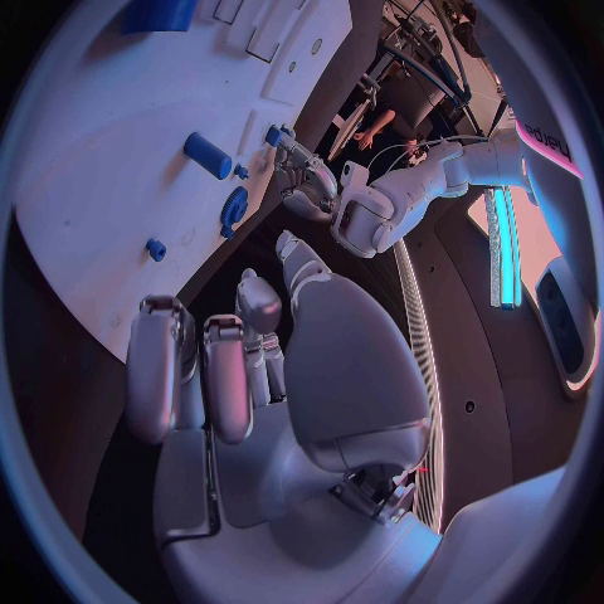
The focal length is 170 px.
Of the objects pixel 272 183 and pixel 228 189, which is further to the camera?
pixel 272 183

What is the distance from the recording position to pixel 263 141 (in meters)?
0.204

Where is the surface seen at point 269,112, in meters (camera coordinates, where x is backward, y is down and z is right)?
(-0.168, -0.197, -0.036)

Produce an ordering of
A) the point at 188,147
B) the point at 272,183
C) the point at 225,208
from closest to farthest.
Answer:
1. the point at 188,147
2. the point at 225,208
3. the point at 272,183

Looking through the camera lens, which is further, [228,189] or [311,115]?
[311,115]

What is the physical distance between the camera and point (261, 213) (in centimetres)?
49.8

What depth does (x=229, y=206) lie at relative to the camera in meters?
0.232

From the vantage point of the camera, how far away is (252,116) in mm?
147

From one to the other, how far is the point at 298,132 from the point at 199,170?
31.9 cm

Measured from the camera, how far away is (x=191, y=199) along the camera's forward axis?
141mm

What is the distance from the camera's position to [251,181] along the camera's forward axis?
272 millimetres

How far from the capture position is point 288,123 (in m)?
0.238

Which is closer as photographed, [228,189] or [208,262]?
[228,189]

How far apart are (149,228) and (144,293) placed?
0.071 metres

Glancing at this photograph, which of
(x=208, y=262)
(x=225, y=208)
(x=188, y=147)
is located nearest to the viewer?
(x=188, y=147)

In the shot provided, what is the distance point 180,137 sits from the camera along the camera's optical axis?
81 millimetres

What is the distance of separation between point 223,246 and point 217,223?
117 mm

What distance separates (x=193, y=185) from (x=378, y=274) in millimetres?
1788

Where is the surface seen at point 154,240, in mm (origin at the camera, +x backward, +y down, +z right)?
(-109, -40, -120)

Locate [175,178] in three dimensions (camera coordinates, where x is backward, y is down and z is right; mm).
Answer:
(-100, -78, -96)

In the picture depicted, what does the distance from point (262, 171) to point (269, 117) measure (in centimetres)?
12.2

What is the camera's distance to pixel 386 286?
1.644 metres

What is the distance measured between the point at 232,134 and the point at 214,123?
0.129 feet
